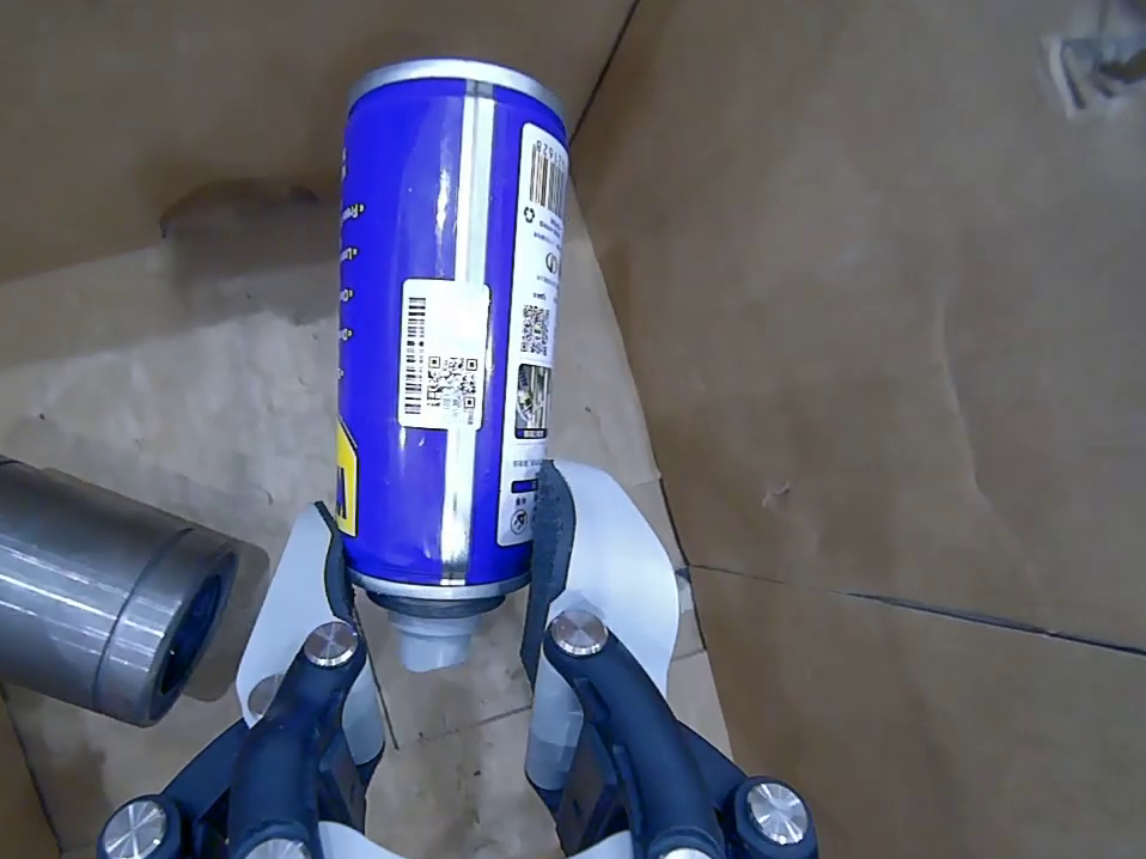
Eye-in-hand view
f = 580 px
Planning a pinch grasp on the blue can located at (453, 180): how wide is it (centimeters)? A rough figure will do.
4
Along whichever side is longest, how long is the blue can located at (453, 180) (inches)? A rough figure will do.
4
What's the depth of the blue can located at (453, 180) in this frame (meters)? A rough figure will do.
0.10
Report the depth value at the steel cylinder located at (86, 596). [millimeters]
132
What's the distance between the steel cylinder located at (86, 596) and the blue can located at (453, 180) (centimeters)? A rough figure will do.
12
